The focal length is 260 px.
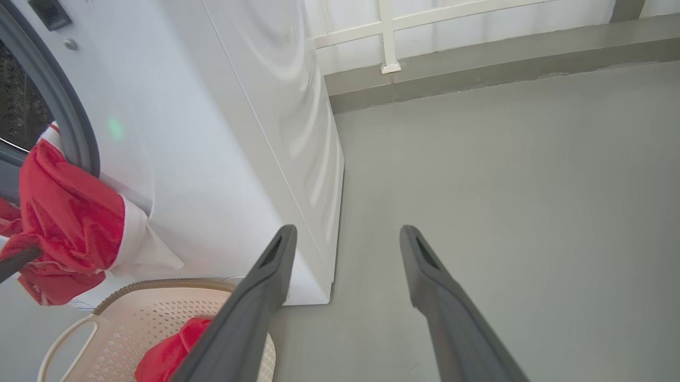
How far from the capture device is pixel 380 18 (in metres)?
0.888

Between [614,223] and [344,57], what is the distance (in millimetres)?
1017

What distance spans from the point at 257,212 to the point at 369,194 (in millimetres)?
391

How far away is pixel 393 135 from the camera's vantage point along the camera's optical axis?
0.806 meters

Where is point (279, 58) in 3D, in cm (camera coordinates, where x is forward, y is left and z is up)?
(36.0, 8.0, 21.4)

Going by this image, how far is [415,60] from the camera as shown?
1.041 m

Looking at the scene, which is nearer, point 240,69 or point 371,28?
point 240,69

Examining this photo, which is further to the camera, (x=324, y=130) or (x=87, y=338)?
(x=324, y=130)

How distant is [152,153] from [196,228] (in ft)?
0.347

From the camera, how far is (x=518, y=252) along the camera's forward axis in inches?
17.38

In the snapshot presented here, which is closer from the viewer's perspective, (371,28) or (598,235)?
(598,235)

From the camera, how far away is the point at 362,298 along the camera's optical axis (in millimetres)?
454

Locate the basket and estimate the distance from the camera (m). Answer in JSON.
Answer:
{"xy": [159, 313], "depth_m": 0.454}

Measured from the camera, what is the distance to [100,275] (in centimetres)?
30.2

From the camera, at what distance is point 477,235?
1.587 ft

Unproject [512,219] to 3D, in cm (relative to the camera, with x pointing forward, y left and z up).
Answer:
(48.9, -33.4, -1.4)

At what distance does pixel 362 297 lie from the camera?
0.457 metres

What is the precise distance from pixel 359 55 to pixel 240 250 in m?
1.012
